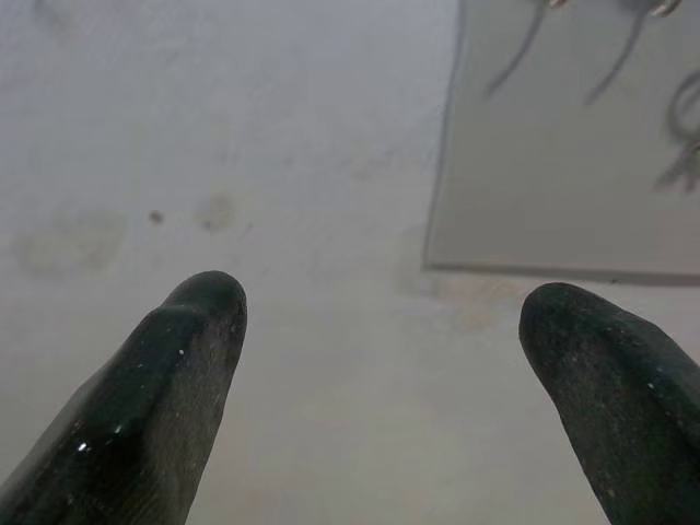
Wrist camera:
| lens-to-pixel (467, 217) distance | 0.30 meters |
| depth at pixel (357, 56) | 0.26 meters |
| pixel (558, 372) distance to camera | 0.09 meters |
| more distant of pixel (407, 474) / pixel (520, 278) | pixel (407, 474) |
| pixel (665, 130) z distance from camera | 0.28 meters |
| sensor-to-pixel (246, 149) distance | 0.28 meters |
| range pixel (520, 278) to pixel (558, 372) | 0.25 meters |
